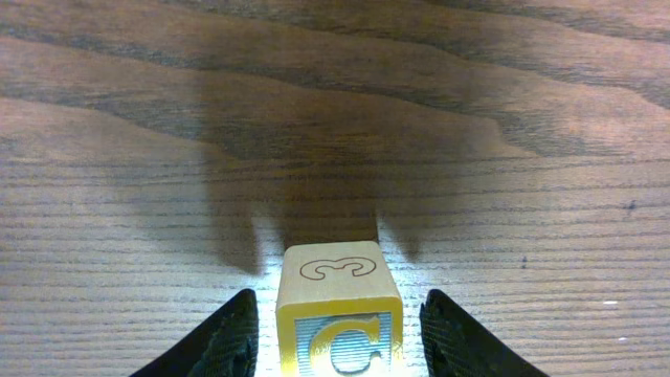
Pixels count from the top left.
How far from the tips of my gripper is the yellow-faced cube? Roughly is fine.

0.02 metres.

